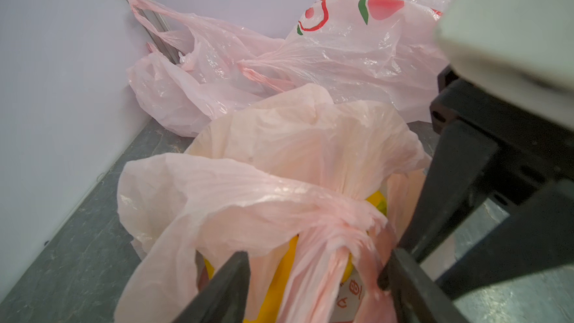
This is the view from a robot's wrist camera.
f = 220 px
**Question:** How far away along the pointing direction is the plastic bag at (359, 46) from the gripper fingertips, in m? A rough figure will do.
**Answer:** 0.29 m

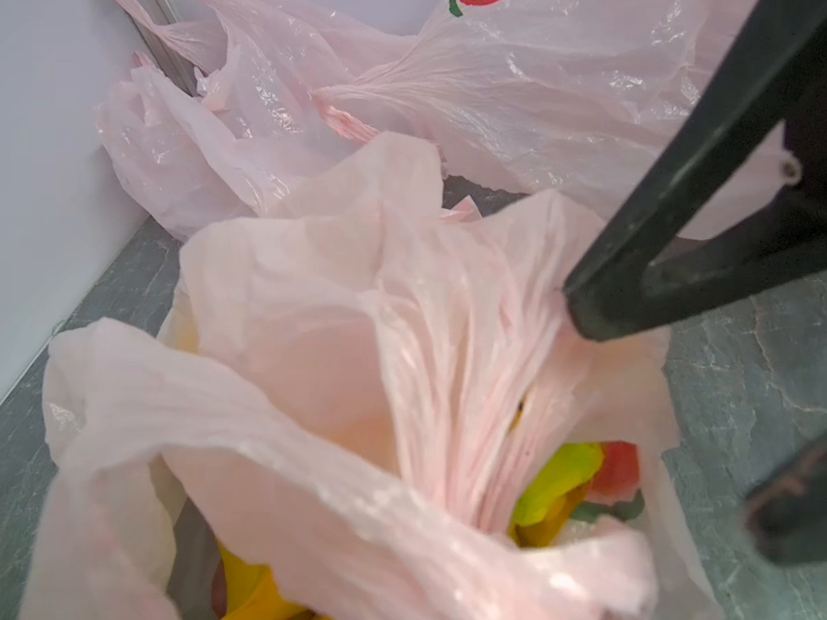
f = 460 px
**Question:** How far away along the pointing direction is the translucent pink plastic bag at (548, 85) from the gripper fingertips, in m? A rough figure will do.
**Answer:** 0.27 m

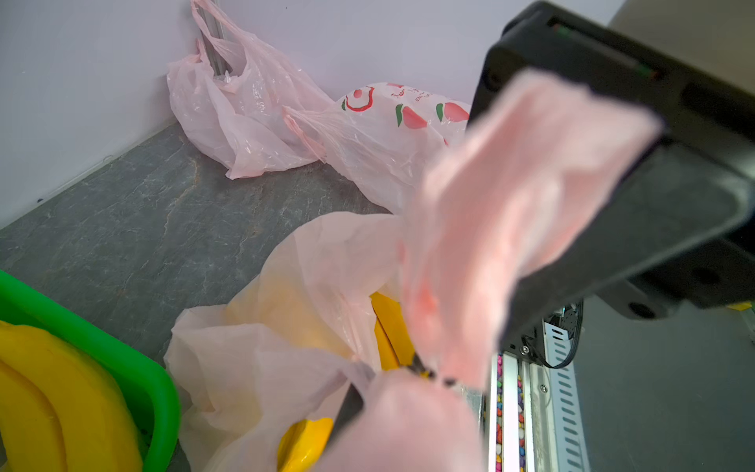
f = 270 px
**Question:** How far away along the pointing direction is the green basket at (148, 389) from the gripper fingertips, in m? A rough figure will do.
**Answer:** 0.08 m

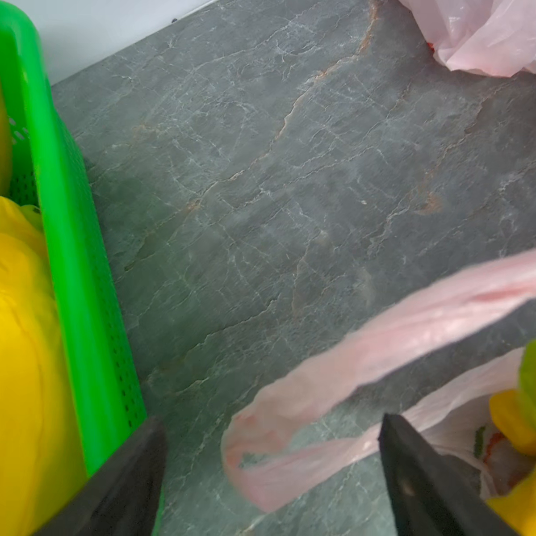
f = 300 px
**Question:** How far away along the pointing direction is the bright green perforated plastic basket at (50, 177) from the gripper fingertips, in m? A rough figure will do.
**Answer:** 0.08 m

